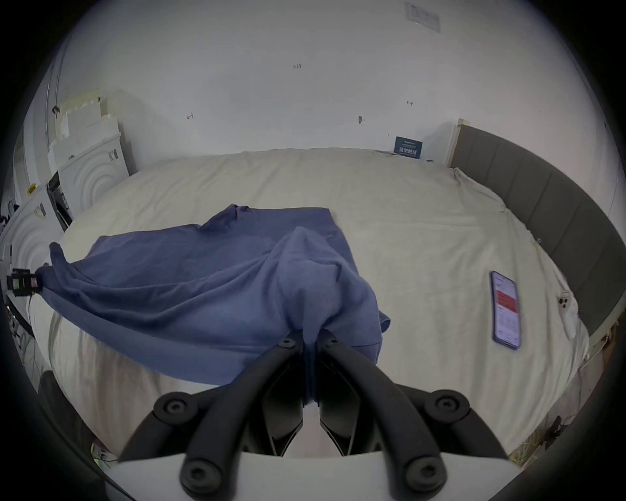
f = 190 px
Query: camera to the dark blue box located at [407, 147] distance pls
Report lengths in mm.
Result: 887 millimetres.
